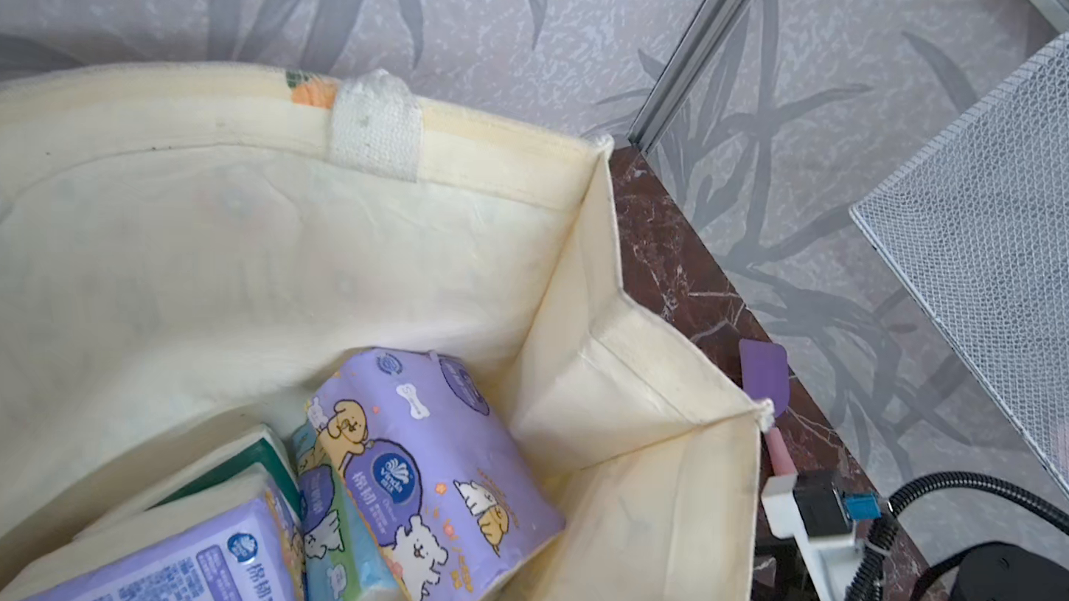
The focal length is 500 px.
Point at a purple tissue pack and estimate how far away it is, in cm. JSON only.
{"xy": [459, 516], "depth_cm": 24.3}
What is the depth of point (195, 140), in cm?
19.7
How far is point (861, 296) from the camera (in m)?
0.594
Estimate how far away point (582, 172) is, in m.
0.207
